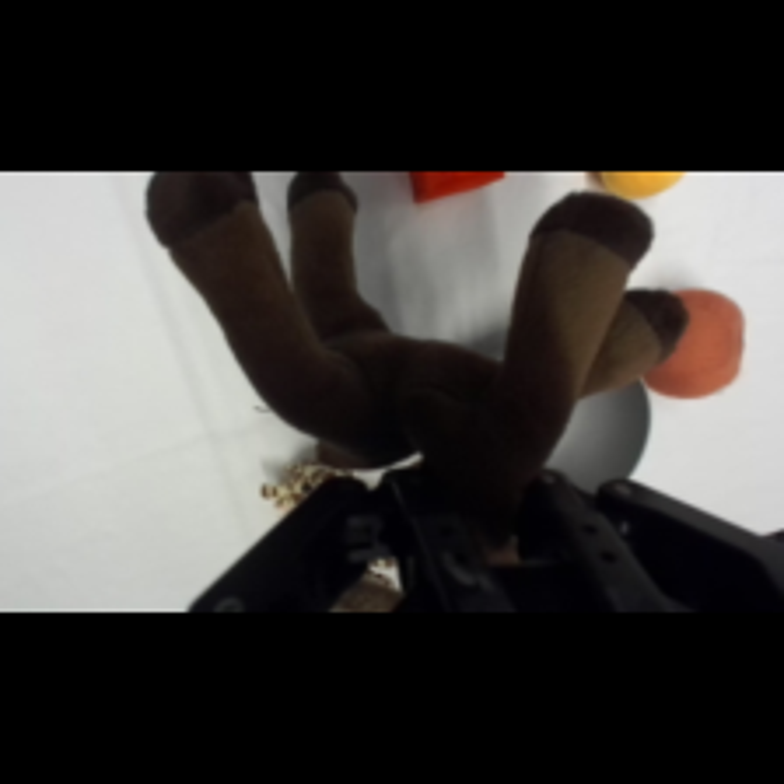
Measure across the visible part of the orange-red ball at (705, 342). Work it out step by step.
Actual size ≈ 8.5 cm
Opposite edges: (684, 398), (724, 297)
Size in the image = √((724 - 684)² + (398 - 297)²) = 109 px
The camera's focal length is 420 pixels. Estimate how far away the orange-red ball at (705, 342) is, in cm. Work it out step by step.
Distance = focal length · actual size / size in the image = 420 · 8.5 / 109 = 32.8 cm
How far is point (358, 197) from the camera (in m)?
0.336
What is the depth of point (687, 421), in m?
0.436
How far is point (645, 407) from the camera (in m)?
0.328
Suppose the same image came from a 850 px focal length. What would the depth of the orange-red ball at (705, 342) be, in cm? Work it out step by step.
Distance = focal length · actual size / size in the image = 850 · 8.5 / 109 = 66.3 cm
